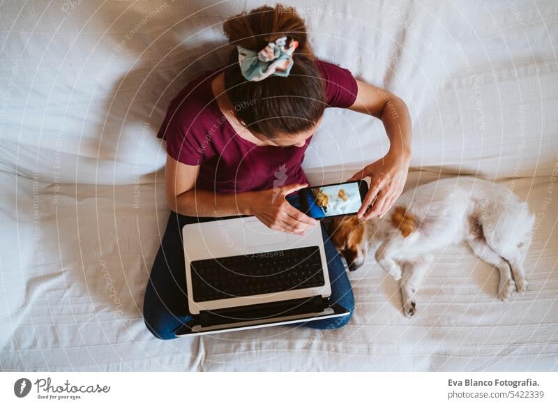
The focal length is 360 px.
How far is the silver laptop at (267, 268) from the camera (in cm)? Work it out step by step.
Edges: (185, 279), (348, 279)
Physical size ≈ 33.0 cm
Size in the image = 348 - 185 = 163 px
Depth = focal length × physical size / size in the image = 360 × 33.0 / 163 = 72.9 cm
